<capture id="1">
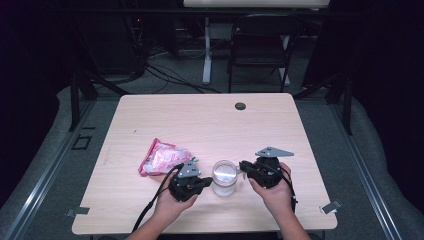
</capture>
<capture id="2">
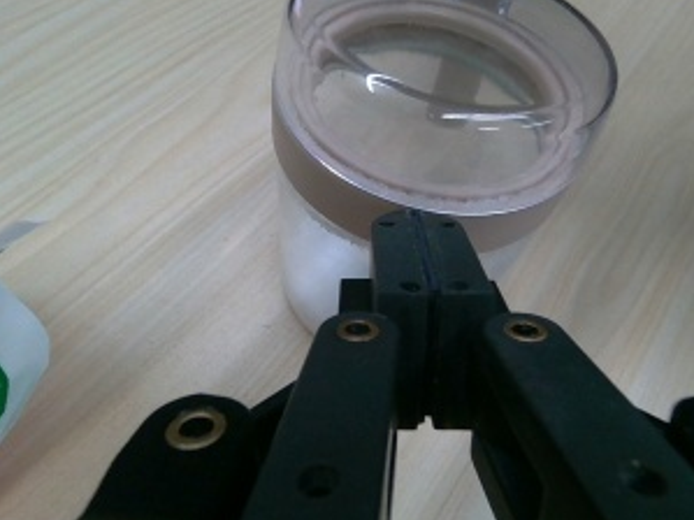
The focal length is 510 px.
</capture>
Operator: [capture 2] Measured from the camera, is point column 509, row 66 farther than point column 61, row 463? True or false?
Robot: False
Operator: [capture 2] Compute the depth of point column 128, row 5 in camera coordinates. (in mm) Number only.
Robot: 280
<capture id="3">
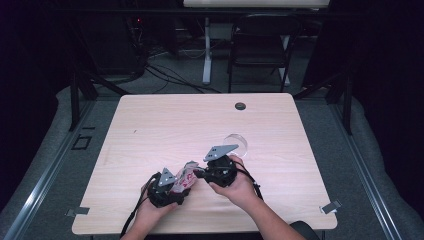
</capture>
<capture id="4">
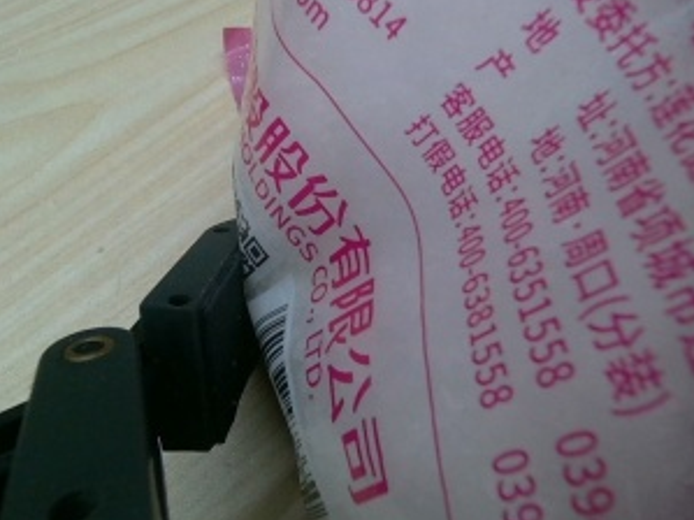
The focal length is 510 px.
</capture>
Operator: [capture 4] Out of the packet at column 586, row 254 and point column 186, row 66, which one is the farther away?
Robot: point column 186, row 66
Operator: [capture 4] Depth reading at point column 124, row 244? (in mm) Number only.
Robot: 119
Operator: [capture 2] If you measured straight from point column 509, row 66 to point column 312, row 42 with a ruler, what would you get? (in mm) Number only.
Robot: 56
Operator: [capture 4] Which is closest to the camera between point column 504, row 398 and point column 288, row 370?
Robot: point column 504, row 398
